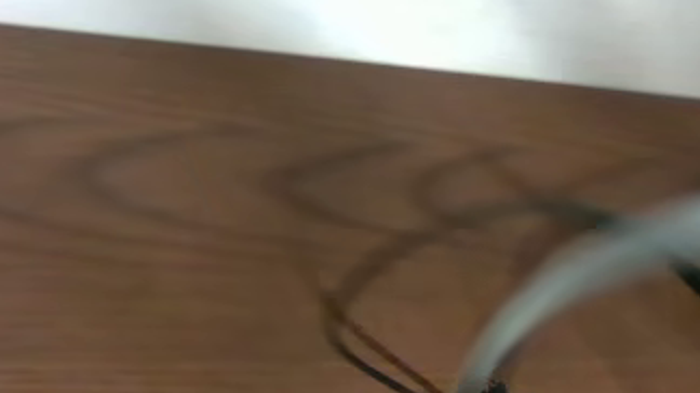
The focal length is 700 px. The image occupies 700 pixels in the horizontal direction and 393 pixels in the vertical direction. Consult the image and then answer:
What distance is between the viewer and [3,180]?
0.422 metres

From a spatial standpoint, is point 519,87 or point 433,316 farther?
point 519,87

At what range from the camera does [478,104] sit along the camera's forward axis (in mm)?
515

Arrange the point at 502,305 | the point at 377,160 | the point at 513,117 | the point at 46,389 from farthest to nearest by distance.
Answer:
the point at 513,117 > the point at 377,160 > the point at 502,305 > the point at 46,389

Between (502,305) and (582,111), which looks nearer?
(502,305)

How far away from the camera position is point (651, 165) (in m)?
0.522

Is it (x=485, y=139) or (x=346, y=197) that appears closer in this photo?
(x=346, y=197)

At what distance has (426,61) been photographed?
1.683 ft

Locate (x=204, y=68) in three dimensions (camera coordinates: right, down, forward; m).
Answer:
(-0.093, -0.085, 0.484)

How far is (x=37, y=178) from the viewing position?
0.426m

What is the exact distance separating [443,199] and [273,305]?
0.134m

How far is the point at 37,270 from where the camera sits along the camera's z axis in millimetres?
402

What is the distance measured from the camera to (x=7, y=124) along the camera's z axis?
0.439m

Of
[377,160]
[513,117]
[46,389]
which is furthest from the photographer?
[513,117]

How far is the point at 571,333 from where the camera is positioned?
0.441 m

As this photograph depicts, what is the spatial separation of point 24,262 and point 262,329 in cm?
12.9

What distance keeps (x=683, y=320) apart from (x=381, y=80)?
0.274 meters

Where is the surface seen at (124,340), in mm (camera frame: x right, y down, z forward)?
(-117, 76, 392)

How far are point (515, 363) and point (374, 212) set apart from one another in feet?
0.428

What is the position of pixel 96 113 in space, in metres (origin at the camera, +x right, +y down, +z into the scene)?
(-0.150, -0.050, 0.453)

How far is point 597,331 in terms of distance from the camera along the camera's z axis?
445mm

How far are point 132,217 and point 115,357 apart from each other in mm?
82

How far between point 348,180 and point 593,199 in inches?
7.10
